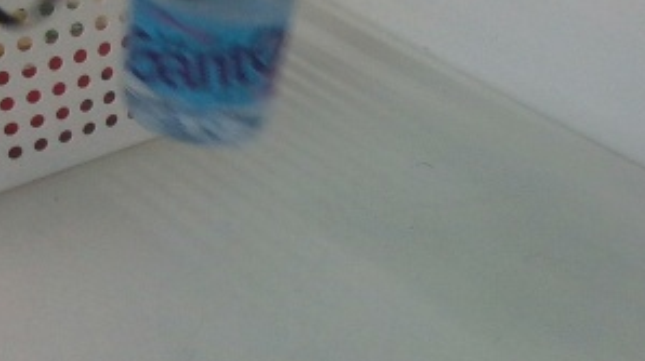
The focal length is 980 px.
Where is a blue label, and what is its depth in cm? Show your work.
Position in the image: (204, 63)
Edge pixels: (130, 43), (276, 75)
Size in pixels = sqrt((276 - 130)**2 + (75 - 43)**2) = 149 px
Actual size ~ 5.8 cm
Distance = focal length * actual size / size in pixels = 980 * 5.8 / 149 = 38.1 cm
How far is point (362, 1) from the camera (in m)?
0.818
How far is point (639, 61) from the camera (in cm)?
65.4
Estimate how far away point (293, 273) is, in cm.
57.0
